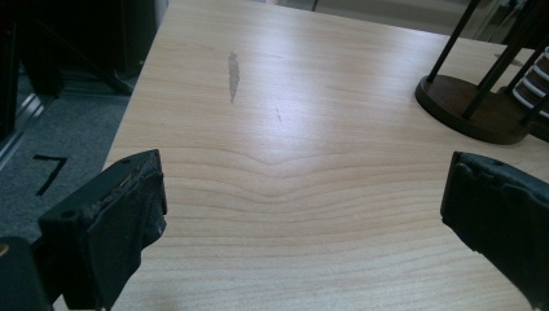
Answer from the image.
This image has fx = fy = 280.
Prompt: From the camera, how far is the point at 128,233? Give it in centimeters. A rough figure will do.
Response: Approximately 7 cm.

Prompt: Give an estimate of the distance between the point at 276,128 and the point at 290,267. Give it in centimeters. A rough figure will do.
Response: That's roughly 10 cm.

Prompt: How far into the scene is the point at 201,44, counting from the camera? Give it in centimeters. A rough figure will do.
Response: 28 cm from the camera.

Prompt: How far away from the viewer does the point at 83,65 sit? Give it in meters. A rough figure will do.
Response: I'd say 1.15 m.

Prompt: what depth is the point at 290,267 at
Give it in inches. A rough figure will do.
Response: It's about 5 in away.

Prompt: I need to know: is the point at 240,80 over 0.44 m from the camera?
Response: nope

